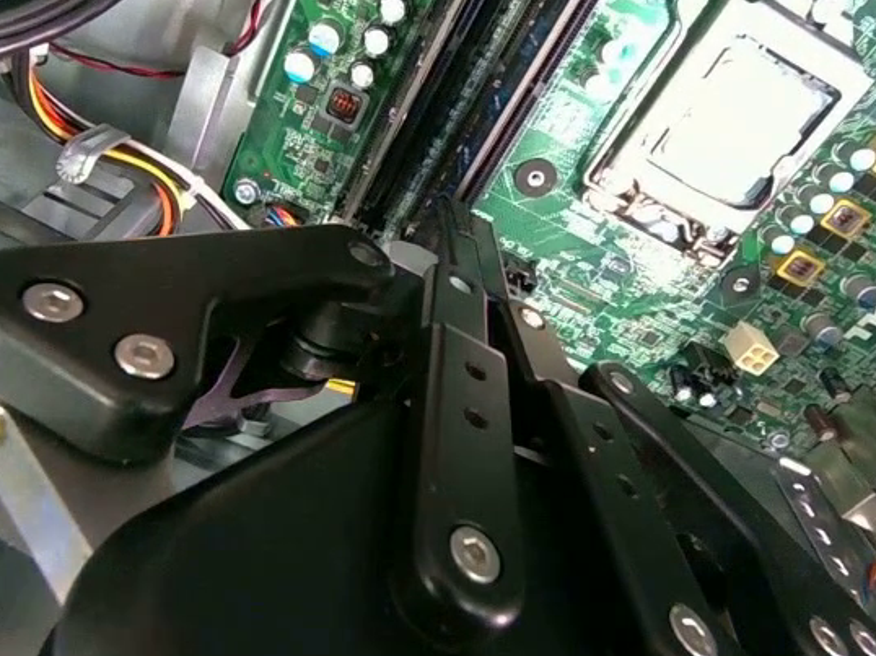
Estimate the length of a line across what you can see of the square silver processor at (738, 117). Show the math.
Actual size ~ 5.1 cm
Edge pixels: (647, 69), (809, 156)
Size in the image = sqrt((809 - 647)**2 + (156 - 69)**2) = 184 px
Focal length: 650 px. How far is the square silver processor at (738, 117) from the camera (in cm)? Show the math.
Depth = focal length * actual size / size in the image = 650 * 5.1 / 184 = 18.0 cm
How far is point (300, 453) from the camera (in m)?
0.075
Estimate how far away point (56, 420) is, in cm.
6.9
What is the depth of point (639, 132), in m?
0.174
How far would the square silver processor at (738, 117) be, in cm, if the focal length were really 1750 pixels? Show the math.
Depth = focal length * actual size / size in the image = 1750 * 5.1 / 184 = 48.5 cm
